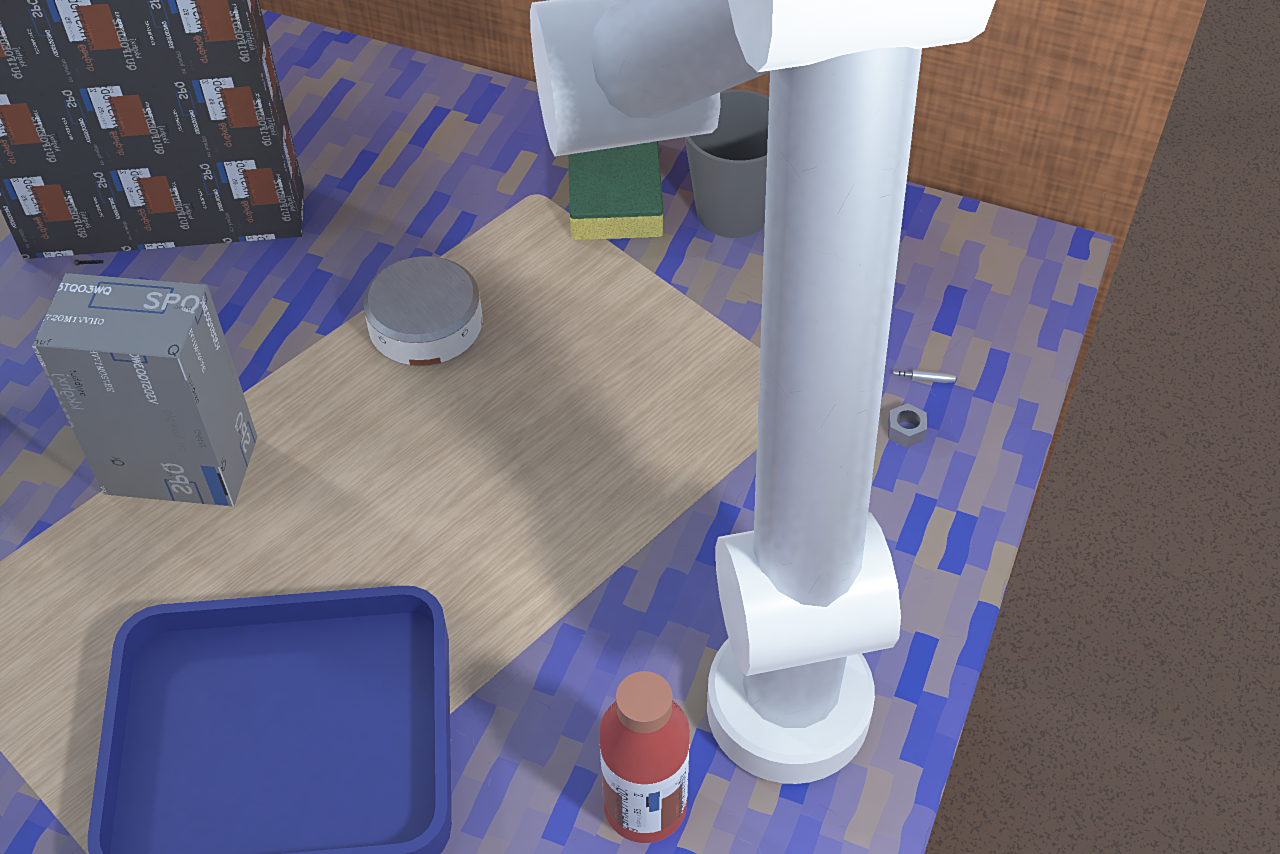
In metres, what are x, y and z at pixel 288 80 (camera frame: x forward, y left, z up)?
(1.344, 0.302, 0.298)

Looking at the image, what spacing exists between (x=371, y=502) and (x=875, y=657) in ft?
1.169

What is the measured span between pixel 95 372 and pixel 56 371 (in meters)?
0.026

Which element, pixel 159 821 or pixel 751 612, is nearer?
pixel 751 612

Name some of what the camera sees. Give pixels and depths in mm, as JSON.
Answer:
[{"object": "nut", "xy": [910, 417], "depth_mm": 1109}, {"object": "plug", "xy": [927, 376], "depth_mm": 1131}]

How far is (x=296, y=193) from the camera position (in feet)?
3.999

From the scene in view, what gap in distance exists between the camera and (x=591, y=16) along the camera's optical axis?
769 millimetres

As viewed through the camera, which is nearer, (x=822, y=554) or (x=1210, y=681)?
(x=822, y=554)

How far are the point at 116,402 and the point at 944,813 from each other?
114.8 cm

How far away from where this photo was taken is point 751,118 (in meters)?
1.209

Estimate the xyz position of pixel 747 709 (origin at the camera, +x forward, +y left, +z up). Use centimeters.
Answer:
(93.8, -6.4, -16.9)

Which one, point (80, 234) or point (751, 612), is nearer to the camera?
point (751, 612)

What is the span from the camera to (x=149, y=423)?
39.54 inches

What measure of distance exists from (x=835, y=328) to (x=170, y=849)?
522mm

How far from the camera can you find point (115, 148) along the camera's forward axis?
1.139 m

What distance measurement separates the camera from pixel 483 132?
1.302 m

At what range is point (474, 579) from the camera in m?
1.035

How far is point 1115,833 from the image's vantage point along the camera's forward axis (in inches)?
69.96
